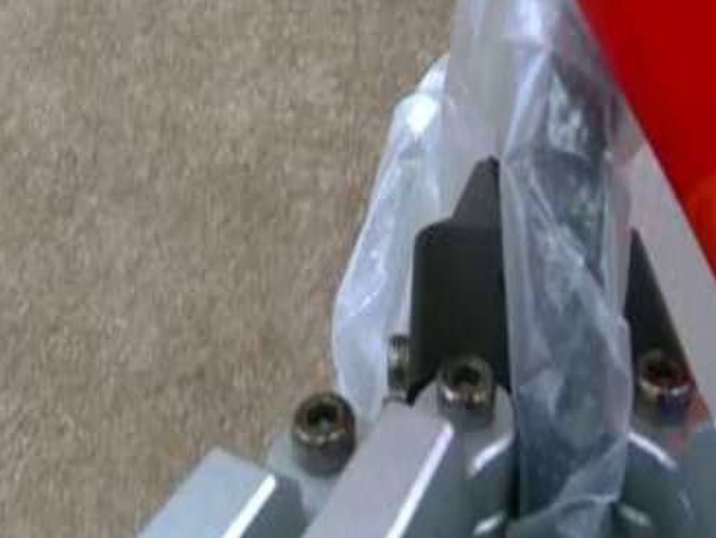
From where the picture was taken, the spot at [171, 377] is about 34.7cm away.
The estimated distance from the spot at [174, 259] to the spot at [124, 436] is 6.6cm.
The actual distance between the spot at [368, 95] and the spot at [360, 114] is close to 1.0cm.
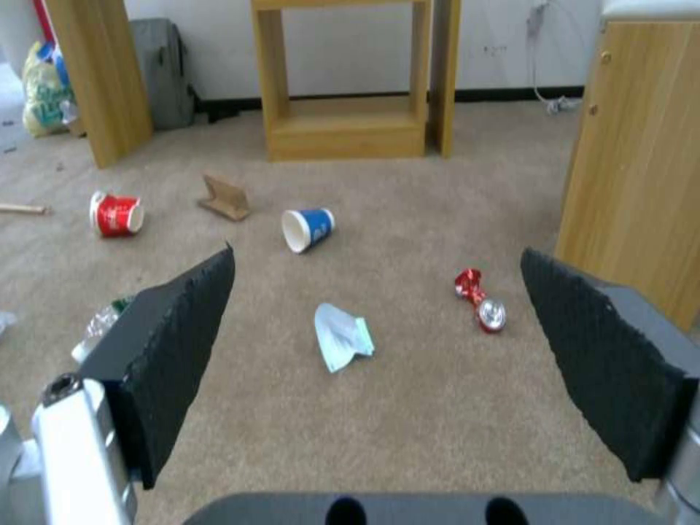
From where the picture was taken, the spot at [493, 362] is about 61.4cm away.
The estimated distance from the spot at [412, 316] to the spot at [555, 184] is 70.8cm.
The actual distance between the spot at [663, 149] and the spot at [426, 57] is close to 76.0cm.
